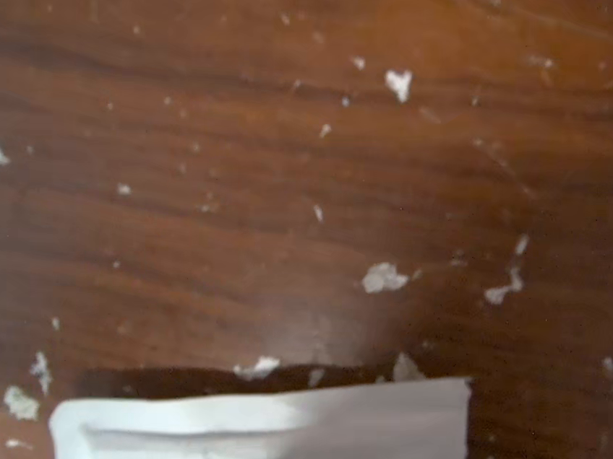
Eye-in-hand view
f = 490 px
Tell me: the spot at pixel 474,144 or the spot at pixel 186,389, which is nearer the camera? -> The spot at pixel 474,144
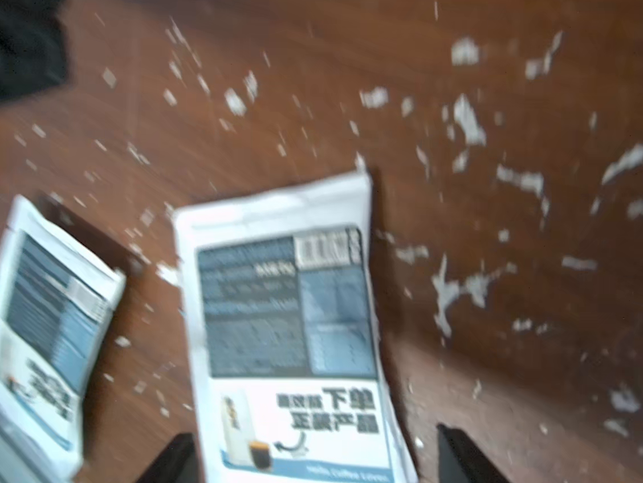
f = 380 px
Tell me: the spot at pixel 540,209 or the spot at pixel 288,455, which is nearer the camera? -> The spot at pixel 540,209
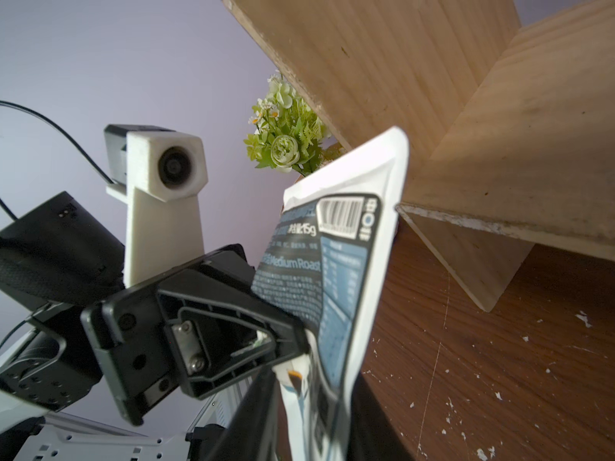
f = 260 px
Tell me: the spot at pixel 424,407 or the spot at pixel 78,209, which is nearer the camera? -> The spot at pixel 78,209
